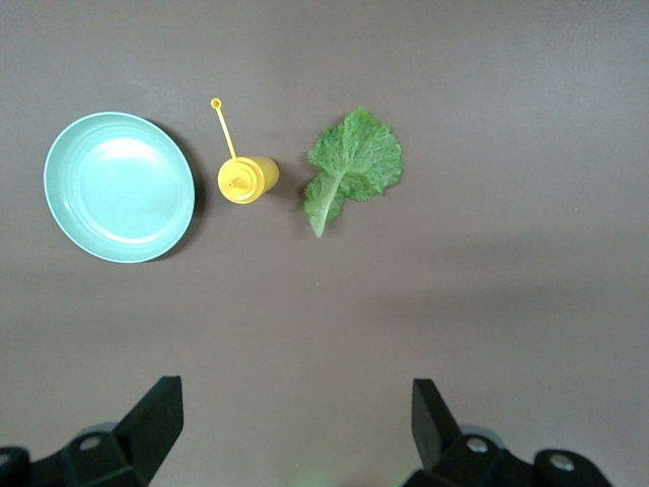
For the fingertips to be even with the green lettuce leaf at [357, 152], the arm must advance 14.4 inches.
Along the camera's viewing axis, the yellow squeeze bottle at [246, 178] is 15.3 inches out.
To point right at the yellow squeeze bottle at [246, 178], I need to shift 2.6 inches left and 3.9 inches up.
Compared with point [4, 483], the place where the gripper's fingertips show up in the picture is higher.
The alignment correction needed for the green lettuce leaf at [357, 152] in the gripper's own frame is 2.1 inches right and 5.5 inches up.
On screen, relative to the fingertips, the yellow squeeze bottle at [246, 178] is higher.
